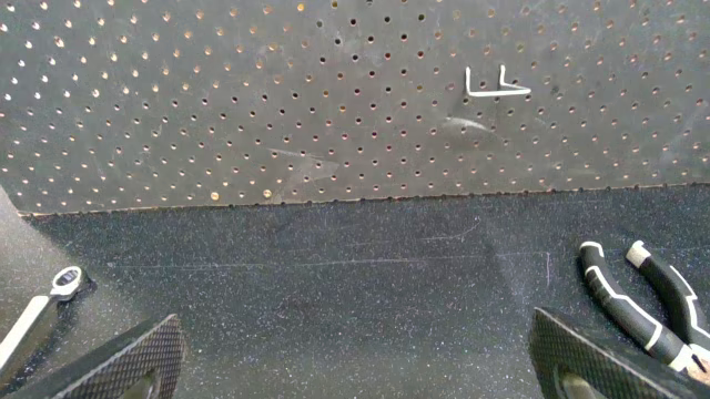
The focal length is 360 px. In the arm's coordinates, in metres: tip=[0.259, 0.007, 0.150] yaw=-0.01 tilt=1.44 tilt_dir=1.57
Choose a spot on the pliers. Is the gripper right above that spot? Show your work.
Pliers: at (677, 344)
Where the gripper would land: below the image
Offset right in the image ≈ 0.180 m
Offset up in the image ≈ 0.075 m
Image right, in the arm's axes = (cos(yaw), sin(yaw)) = (cos(-0.01), sin(-0.01)) = (1.000, -0.010)
Image up, in the arm's axes = (-sin(yaw), cos(yaw)) = (0.010, 1.000)
Move = offset right × image right + offset up × image up = 0.180 × (1.000, -0.010) + 0.075 × (0.010, 1.000) = (0.181, 0.073) m
New position = tip + move = (0.259, 0.007) + (0.181, 0.073) = (0.440, 0.080) m
Length of the move = √(0.181² + 0.073²) = 0.195 m
Lined up (within 0.02 m)? 0.195 ≥ 0.02, so no
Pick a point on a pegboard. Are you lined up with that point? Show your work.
Pegboard: at (183, 103)
Where the gripper would land: below the image
Offset right in the image ≈ -0.154 m
Offset up in the image ≈ 0.226 m
Image right, in the arm's axes = (cos(yaw), sin(yaw)) = (cos(-0.01), sin(-0.01)) = (1.000, -0.010)
Image up, in the arm's axes = (-sin(yaw), cos(yaw)) = (0.010, 1.000)
Move = offset right × image right + offset up × image up = -0.154 × (1.000, -0.010) + 0.226 × (0.010, 1.000) = (-0.152, 0.228) m
New position = tip + move = (0.259, 0.007) + (-0.152, 0.228) = (0.107, 0.235) m
Length of the move = √((-0.152)² + 0.228²) = 0.274 m
Lined up (within 0.02 m)? 0.274 ≥ 0.02, so no
